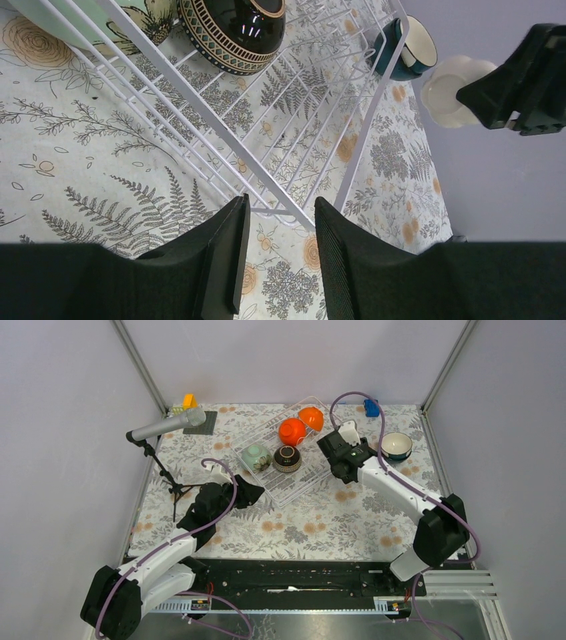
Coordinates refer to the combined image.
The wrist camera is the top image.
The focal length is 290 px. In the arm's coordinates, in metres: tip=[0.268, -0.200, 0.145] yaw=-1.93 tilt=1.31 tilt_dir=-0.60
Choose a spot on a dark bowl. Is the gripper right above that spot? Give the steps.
Dark bowl: at (234, 29)
Spot straight below the gripper: (172, 224)
Error right in the image ~ 0.003 m
Error up in the image ~ 0.162 m
Image right, in the arm's axes = (cos(yaw), sin(yaw)) = (cos(-1.93), sin(-1.93)) = (-0.352, -0.936)
Image up, in the arm's axes = (-sin(yaw), cos(yaw)) = (0.936, -0.352)
Move = error right * image right + error up * image up = 0.003 * (-0.352, -0.936) + 0.162 * (0.936, -0.352) = (0.151, -0.060) m
Goal = tip + move = (0.268, -0.200) + (0.151, -0.060) = (0.419, -0.260) m
Distance to move = sqrt(0.151**2 + (-0.060)**2) = 0.162 m
Lined up (within 0.02 m)? 0.162 >= 0.02, so no
